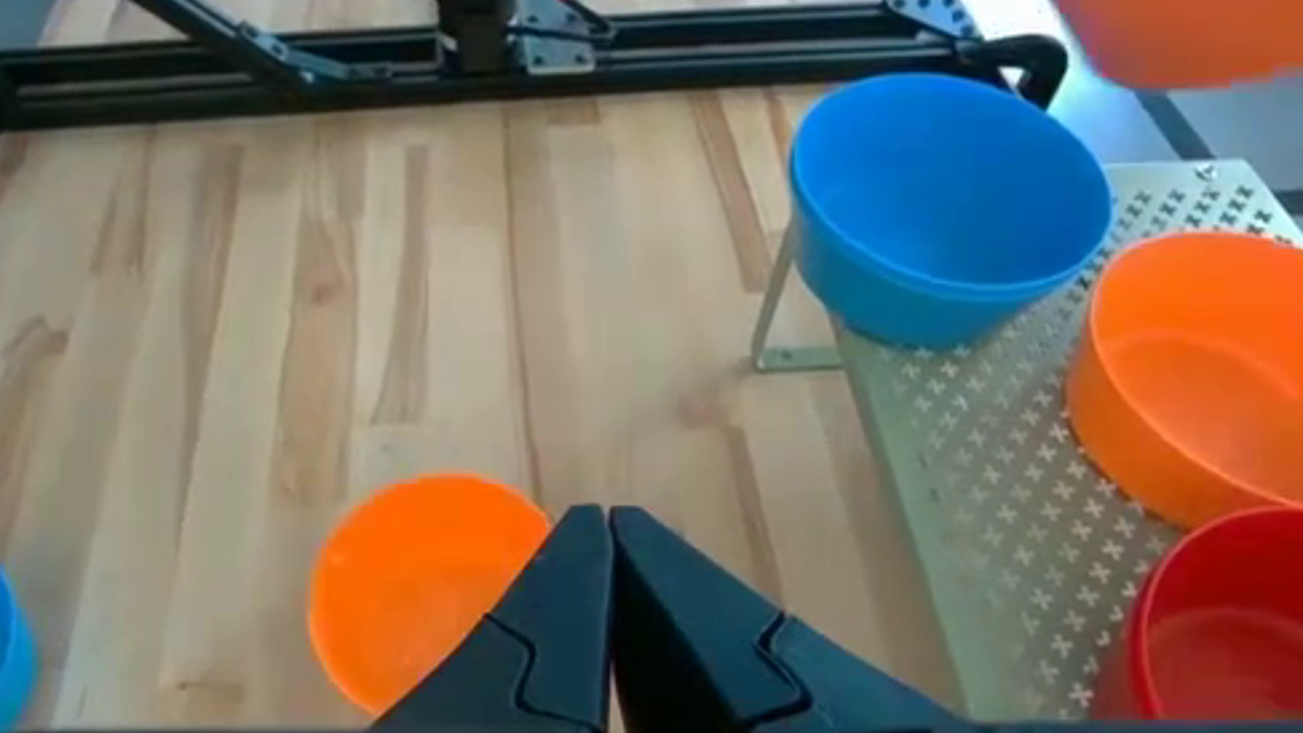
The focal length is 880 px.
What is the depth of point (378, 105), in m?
0.654
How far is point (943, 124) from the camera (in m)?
0.368
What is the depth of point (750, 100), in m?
0.657
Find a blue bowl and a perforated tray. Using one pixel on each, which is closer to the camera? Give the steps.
Blue bowl: at (948, 185), depth: about 37.7 cm
Perforated tray: at (1042, 544), depth: about 30.5 cm
Compare the depths: 30.5 < 37.7
Closer: perforated tray
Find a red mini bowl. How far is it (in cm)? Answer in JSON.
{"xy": [1261, 632], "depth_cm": 27.6}
